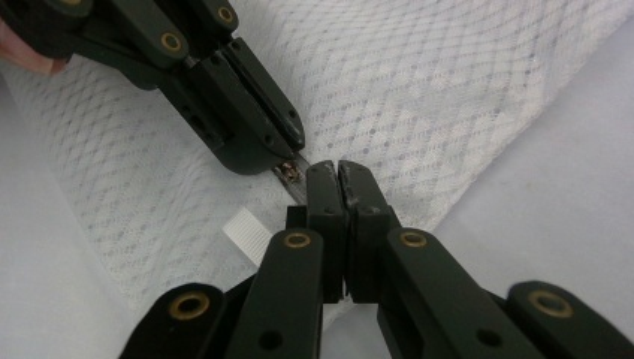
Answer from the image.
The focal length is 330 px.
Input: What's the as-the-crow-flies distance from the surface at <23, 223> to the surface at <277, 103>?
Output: about 0.122 metres
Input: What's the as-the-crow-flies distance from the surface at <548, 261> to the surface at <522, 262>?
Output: about 0.007 metres
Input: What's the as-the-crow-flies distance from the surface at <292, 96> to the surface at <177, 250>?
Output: about 0.073 metres
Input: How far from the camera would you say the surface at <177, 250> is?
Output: about 0.109 metres
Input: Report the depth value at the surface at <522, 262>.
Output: about 0.100 metres
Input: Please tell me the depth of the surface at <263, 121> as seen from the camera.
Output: about 0.102 metres
